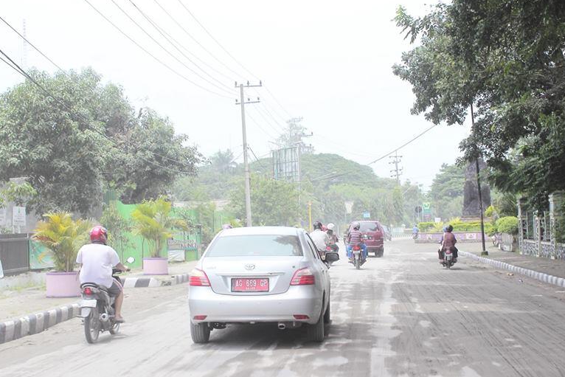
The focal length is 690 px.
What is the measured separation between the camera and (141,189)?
136 ft

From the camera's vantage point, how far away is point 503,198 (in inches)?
1623

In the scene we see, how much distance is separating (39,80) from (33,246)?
12.7 meters

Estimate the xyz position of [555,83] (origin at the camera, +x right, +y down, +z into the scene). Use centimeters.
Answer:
(728, -280, 1842)

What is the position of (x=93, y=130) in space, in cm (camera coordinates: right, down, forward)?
(-868, -264, 3148)

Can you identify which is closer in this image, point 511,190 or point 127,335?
point 127,335

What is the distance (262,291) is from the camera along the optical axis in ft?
26.8

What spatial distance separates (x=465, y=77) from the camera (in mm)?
18086

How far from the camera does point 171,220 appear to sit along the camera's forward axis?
73.4 ft

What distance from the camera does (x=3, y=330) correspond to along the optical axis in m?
10.3

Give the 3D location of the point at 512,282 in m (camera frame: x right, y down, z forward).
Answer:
(6.11, 2.49, 18.30)

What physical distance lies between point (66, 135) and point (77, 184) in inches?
95.0

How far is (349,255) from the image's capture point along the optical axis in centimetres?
2647

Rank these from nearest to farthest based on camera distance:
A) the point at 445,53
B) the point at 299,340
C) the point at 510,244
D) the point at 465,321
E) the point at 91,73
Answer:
the point at 299,340 → the point at 465,321 → the point at 445,53 → the point at 510,244 → the point at 91,73

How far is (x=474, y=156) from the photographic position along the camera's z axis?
2422 cm

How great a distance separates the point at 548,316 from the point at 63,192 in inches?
949

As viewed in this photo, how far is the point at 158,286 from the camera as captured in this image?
19.8m

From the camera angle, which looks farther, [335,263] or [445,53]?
[335,263]

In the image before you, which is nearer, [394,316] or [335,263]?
[394,316]

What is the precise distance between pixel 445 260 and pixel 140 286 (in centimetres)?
1077

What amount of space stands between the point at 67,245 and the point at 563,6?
36.4 ft

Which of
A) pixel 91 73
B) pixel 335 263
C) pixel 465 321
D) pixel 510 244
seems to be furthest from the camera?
pixel 91 73

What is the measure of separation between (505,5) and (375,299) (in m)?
5.97
